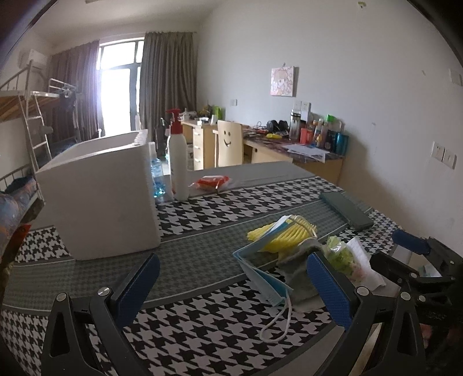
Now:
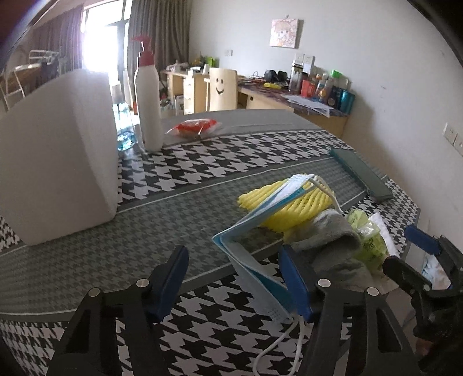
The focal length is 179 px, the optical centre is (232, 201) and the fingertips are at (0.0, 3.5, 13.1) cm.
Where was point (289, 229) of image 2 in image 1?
[282, 251]
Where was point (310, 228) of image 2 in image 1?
[295, 250]
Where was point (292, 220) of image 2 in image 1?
[283, 245]
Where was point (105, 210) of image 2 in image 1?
[154, 240]
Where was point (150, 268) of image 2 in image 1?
[188, 276]
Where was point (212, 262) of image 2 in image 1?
[231, 272]
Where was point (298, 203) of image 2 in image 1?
[287, 235]
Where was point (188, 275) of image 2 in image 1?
[215, 280]
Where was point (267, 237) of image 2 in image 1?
[267, 258]
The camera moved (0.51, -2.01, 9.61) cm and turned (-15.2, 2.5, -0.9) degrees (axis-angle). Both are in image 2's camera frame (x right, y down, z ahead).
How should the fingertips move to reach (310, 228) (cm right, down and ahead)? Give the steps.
In image 1: (295, 250)
Lens distortion: small
With the camera's turn undone = (295, 250) rotated by (15.2, -2.5, 0.9) degrees = (284, 202)
Shift in x = 284 - 310 = -26 px
Pixels from centre = 284 - 232 = 52 px
Depth = (focal length · move right - pixels from centre · move ahead) / shift = (179 · 0.51 - 52 · 9.61) / (-26) = (91.29 - 499.72) / (-26) = -408.43 / (-26) = 15.7 cm
Right of the camera ≈ 7.4 cm
Down from the camera ≈ 2.5 cm
Offset = (right, down, depth) - fingertips = (7.4, 2.5, 15.7) - (0.0, 3.5, 13.1) = (7.4, -1.0, 2.6) cm
Would the fingertips close on that exact spot? no
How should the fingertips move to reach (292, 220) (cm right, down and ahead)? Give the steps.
In image 1: (283, 245)
Lens distortion: too large to triangulate
Estimated depth ≈ 15.8 cm
Right of the camera ≈ 5.5 cm
Down from the camera ≈ 1.8 cm
Offset = (right, down, depth) - fingertips = (5.5, 1.8, 15.8) - (0.0, 3.5, 13.1) = (5.5, -1.7, 2.7) cm
Would the fingertips close on that exact spot? no
